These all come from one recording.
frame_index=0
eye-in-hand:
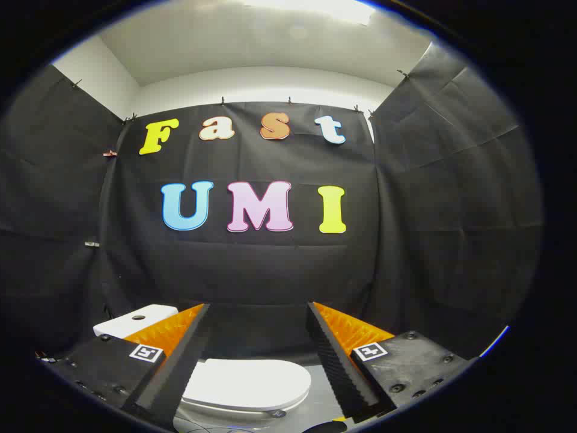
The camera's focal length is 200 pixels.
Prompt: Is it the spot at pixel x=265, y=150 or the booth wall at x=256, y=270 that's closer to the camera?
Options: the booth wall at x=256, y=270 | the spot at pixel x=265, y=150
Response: the booth wall at x=256, y=270

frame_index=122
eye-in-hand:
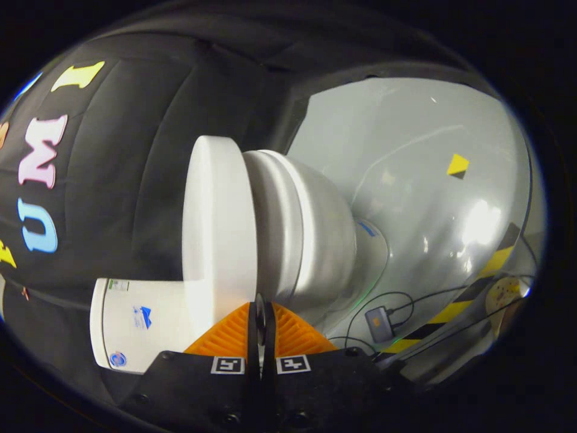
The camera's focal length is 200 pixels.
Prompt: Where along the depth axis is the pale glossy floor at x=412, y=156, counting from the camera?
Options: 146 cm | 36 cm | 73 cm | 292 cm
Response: 36 cm

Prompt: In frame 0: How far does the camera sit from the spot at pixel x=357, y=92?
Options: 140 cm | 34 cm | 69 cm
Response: 140 cm

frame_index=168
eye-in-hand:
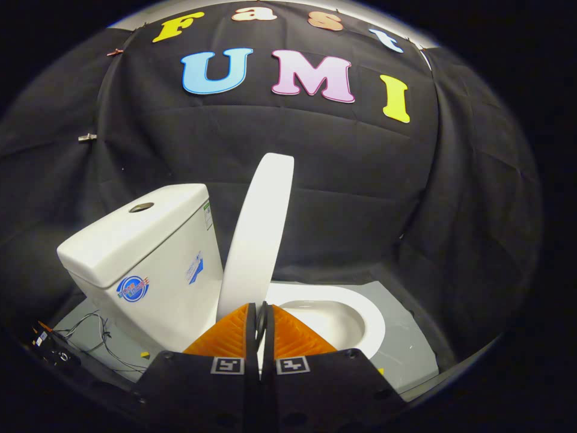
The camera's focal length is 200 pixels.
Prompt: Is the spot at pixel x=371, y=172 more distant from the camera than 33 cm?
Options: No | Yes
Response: Yes

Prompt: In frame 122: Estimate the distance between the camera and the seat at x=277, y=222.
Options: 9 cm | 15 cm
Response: 15 cm

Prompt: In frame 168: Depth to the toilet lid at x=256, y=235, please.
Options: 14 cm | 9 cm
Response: 14 cm

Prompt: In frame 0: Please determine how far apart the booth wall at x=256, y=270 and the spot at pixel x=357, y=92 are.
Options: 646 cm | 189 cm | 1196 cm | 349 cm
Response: 189 cm

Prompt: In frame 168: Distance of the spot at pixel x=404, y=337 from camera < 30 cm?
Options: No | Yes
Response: No

